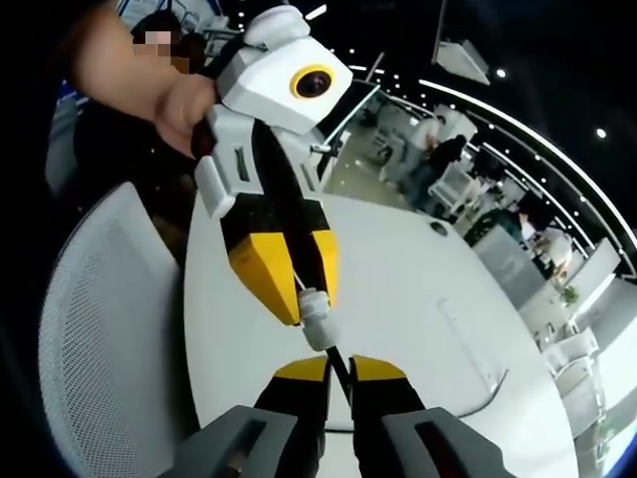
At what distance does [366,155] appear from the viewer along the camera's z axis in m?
4.575

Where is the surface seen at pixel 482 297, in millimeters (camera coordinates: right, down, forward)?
(612, 214, 640)

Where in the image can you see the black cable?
(338, 358)

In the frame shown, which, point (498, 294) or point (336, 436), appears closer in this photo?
point (336, 436)

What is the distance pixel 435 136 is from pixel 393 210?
2943mm

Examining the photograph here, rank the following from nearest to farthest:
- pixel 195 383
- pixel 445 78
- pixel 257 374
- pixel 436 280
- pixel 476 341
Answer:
1. pixel 195 383
2. pixel 257 374
3. pixel 476 341
4. pixel 436 280
5. pixel 445 78

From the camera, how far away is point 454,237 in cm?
96.1

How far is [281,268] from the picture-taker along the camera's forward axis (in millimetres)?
101

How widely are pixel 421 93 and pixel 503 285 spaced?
534.8 cm

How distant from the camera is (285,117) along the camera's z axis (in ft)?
0.432

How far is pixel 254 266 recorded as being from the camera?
96mm

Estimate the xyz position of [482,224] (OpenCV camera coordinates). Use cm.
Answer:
(188.0, -19.3, 203.6)

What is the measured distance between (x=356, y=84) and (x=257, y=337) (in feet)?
2.335

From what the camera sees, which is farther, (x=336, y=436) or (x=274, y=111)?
(x=336, y=436)

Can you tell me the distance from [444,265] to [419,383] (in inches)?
19.26

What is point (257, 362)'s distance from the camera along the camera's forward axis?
0.263 metres

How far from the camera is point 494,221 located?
6.241 feet

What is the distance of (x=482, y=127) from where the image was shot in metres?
3.719
